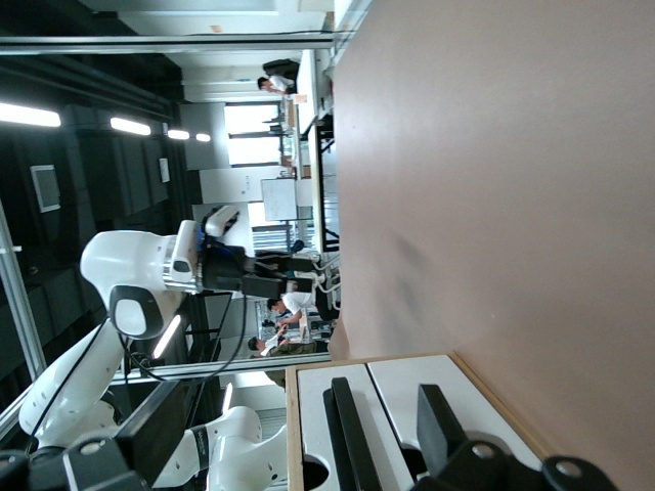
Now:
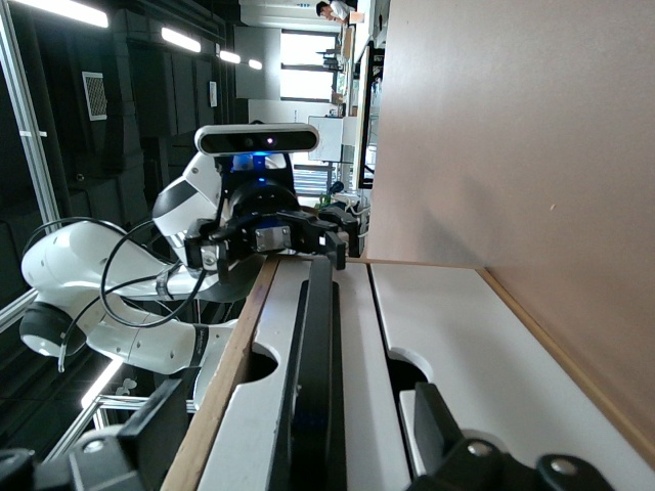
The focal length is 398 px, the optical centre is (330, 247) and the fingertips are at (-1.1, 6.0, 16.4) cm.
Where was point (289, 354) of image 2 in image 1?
[334, 460]
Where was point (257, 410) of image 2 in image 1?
out of view
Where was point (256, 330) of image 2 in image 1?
[303, 444]
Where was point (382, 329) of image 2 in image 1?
[392, 425]
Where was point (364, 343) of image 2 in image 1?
[383, 440]
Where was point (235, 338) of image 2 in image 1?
[292, 454]
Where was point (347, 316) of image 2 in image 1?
[364, 418]
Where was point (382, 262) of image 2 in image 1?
[375, 360]
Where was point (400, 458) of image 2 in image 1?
out of view
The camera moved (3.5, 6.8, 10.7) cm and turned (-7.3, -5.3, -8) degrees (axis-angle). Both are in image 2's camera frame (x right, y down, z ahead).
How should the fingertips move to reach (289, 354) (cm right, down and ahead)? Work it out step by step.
Match in image 1: (334, 460)
Lens distortion: small
Without the rotation = (334, 460) rotated by (7.3, 5.3, 8) degrees = (345, 400)
Shift in x = 345 - 289 = 56 px
Pixels from centre = 345 - 330 = 15 px
Depth = (focal length * move right - pixels from centre * move ahead) / shift = (398 * 3.5 - 15 * 10.7) / 56 = (1393 - 160.5) / 56 = 1232.5 / 56 = 22.0 cm
Right of the camera = (x - centre x) * depth / focal length = (289 - 330) * 22.0 / 398 = -2.3 cm
Down from the camera = (y - centre y) * depth / focal length = (354 - 247) * 22.0 / 398 = 5.9 cm
From the fingertips = (right, down, depth) - fingertips = (-2.3, 5.9, 22.0) - (-1.1, 6.0, 16.4) = (-1.2, -0.1, 5.6) cm
Between the fingers? no
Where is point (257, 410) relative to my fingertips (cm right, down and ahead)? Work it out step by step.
Match in image 1: out of view, so can't triangulate
Depth ≈ 17.8 cm
Right of the camera = (x - centre x) * depth / focal length = (257 - 330) * 17.8 / 398 = -3.3 cm
Down from the camera = (y - centre y) * depth / focal length = (410 - 247) * 17.8 / 398 = 7.3 cm
From the fingertips = (right, down, depth) - fingertips = (-3.3, 7.3, 17.8) - (-1.1, 6.0, 16.4) = (-2.2, 1.3, 1.4) cm
Between the fingers? maybe
